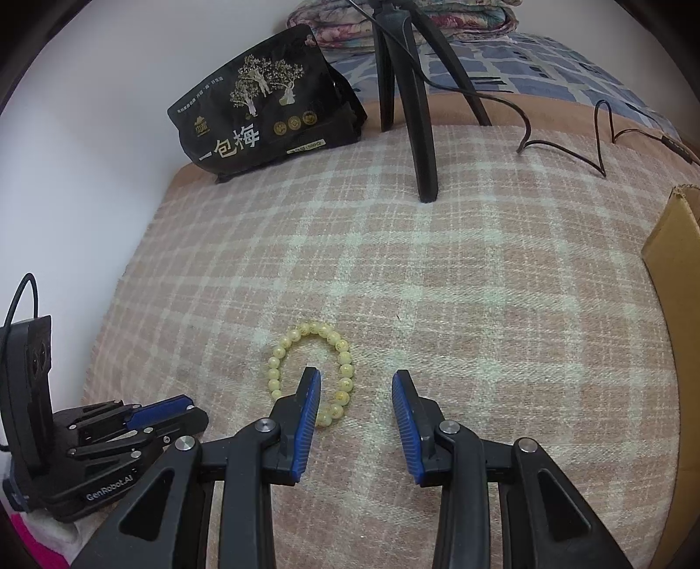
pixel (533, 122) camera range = 18.4 cm
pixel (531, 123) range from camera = 18.4 cm
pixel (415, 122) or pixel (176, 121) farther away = Pixel (176, 121)
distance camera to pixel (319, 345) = 15.8 cm
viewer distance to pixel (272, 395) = 15.1 cm
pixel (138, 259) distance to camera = 33.9 cm
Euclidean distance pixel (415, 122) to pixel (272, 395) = 20.7 cm
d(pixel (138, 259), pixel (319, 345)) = 39.5 cm
